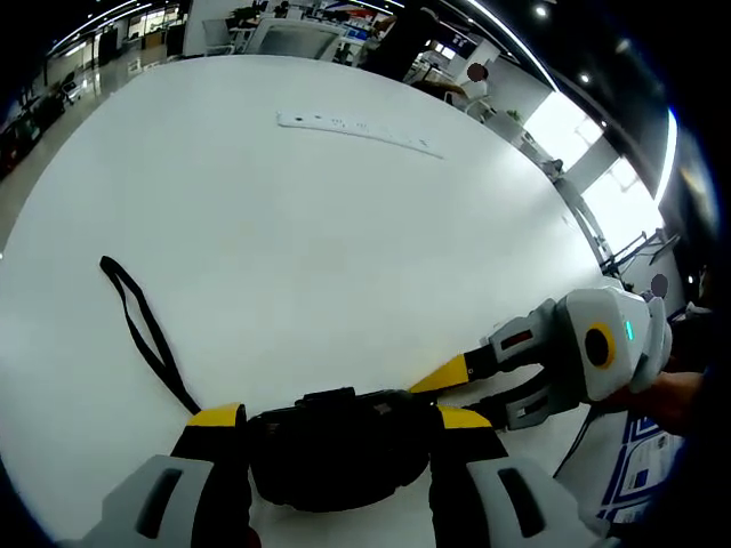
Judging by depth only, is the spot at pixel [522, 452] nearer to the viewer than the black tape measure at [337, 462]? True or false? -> false
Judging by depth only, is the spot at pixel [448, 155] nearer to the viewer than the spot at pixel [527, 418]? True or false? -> false
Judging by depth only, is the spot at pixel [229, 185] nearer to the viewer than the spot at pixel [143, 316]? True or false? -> false
